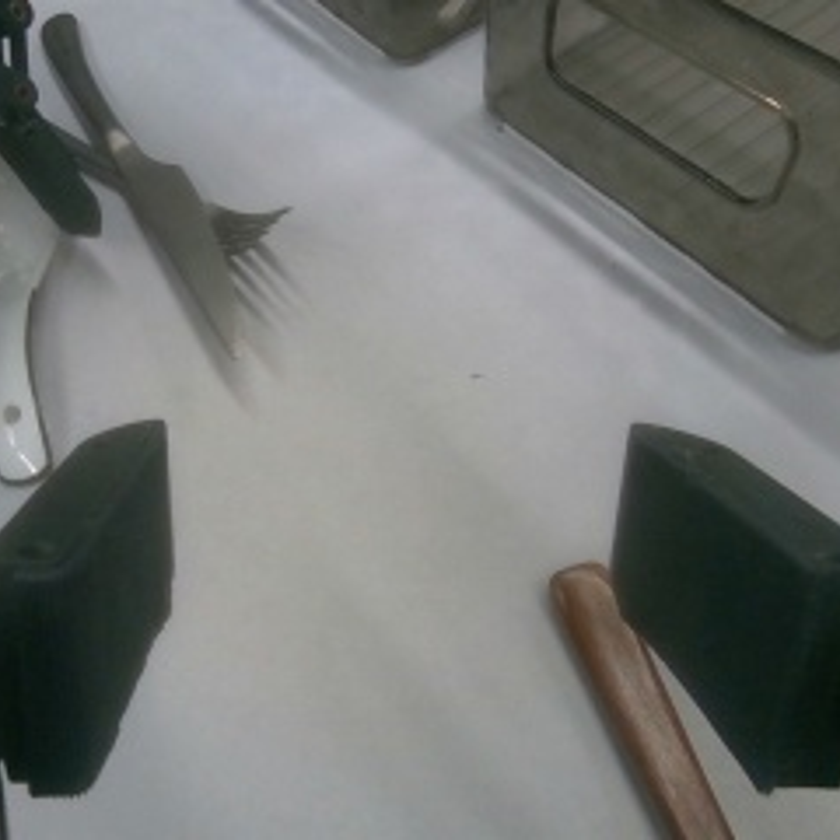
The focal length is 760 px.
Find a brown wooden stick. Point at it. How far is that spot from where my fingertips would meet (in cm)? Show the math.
Where the fingertips would meet: pixel (384, 478), depth: about 11.2 cm
Brown wooden stick: pixel (642, 719), depth: about 16.8 cm
Forward = object depth - fingertip depth = 16.8 - 11.2 = 5.6 cm
Right of the fingertips: about 6.2 cm
Down from the fingertips: about 5.8 cm
Distance = sqrt(forward^2 + right^2 + down^2) = sqrt(5.6^2 + 6.2^2 + 5.8^2) = 10.2 cm
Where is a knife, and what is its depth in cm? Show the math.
Location: (162, 197)
Opposite edges: (128, 197), (174, 166)
Size in the image = sqrt((174 - 128)^2 + (197 - 166)^2) = 55 px
Actual size: about 2.0 cm
Depth = focal length * actual size / size in the image = 760 * 2.0 / 55 = 27.6 cm
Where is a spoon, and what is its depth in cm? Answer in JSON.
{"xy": [8, 236], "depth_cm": 27.1}
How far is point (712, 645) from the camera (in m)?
0.081
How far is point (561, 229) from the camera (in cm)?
24.7
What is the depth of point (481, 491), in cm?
20.7
